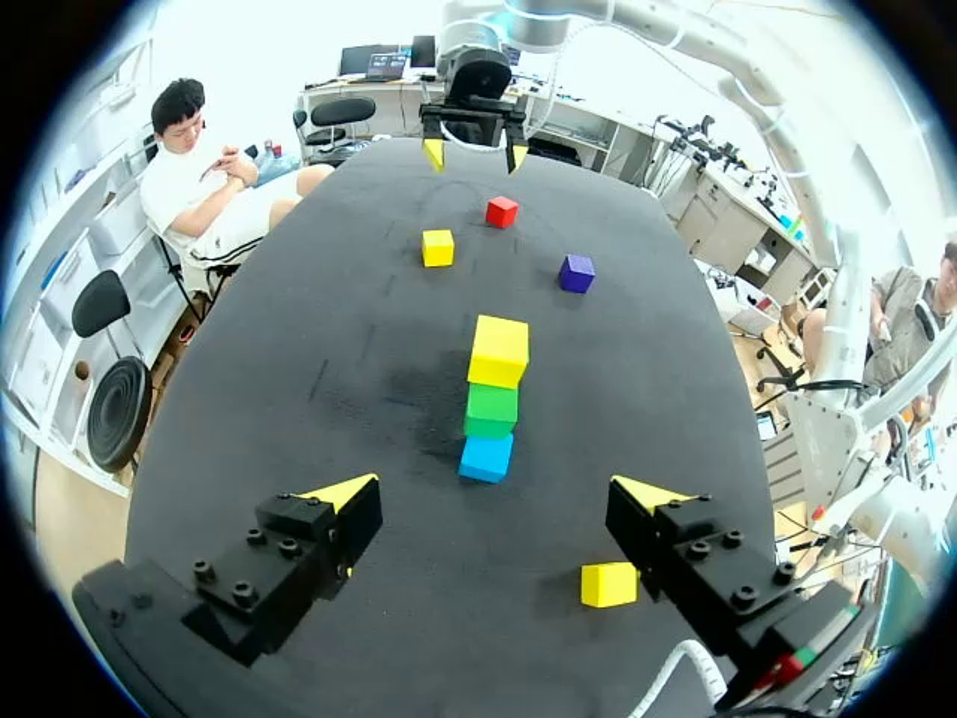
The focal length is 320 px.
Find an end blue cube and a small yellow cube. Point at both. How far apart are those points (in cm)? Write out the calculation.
End blue cube: pixel (486, 456), depth ≈ 20.0 cm
Small yellow cube: pixel (437, 240), depth ≈ 31.5 cm
Gap across the image ≈ 20.2 cm
Depth gap = 31.5 - 20.0 = 11.5 cm
Straight-line distance = sqrt(gap across the image^2 + depth gap^2) = sqrt(20.2^2 + 11.5^2) = 23.2 cm
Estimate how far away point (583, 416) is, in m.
0.264
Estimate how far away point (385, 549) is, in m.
0.180
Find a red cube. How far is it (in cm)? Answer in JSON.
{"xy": [503, 210], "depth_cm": 37.5}
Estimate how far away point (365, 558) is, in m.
0.173
